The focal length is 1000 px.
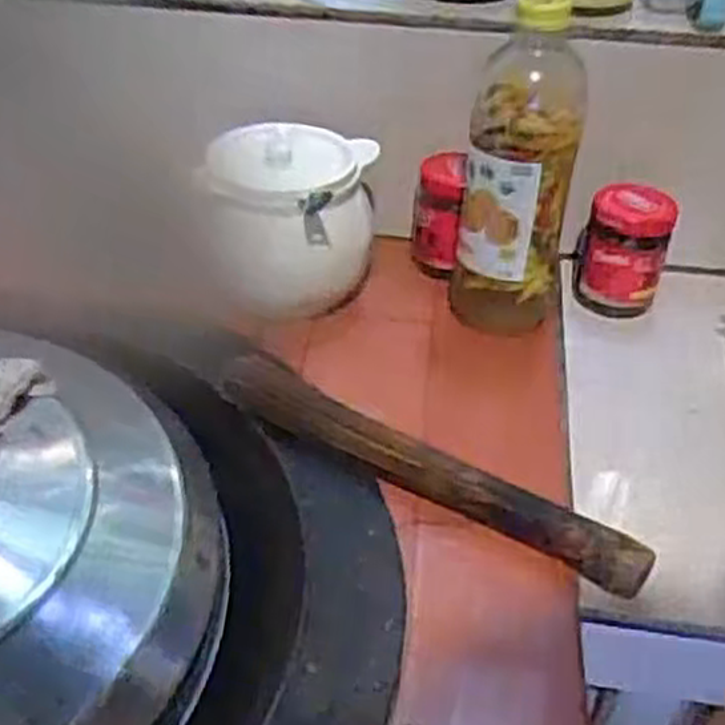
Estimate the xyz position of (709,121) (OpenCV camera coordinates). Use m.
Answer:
(0.304, -0.211, 0.887)

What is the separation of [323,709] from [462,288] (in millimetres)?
373

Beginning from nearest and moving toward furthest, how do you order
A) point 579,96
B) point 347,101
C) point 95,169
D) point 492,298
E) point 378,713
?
point 378,713
point 579,96
point 492,298
point 347,101
point 95,169

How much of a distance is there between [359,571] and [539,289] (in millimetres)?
297

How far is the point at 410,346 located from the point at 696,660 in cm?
35.0

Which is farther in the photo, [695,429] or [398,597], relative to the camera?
[695,429]

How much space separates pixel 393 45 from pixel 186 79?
19.9 centimetres

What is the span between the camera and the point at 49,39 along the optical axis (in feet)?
2.877

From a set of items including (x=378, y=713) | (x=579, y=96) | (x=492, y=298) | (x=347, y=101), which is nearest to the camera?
(x=378, y=713)

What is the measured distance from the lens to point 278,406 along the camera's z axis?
69.0 centimetres

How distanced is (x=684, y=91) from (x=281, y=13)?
13.60 inches

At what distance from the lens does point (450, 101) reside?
2.905 feet

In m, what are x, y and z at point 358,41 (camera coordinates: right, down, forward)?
(-0.003, -0.269, 0.832)

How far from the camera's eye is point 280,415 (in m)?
0.692

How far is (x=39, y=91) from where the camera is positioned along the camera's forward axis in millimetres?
931

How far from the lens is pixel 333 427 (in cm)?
68.1

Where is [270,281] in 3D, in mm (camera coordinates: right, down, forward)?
(-75, -66, 807)

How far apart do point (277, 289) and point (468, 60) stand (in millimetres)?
250

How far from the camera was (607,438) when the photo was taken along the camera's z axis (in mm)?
872

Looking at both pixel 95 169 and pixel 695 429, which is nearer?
pixel 695 429

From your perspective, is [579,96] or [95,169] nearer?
[579,96]

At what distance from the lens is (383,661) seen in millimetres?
570

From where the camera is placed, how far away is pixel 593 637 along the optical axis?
24.60 inches
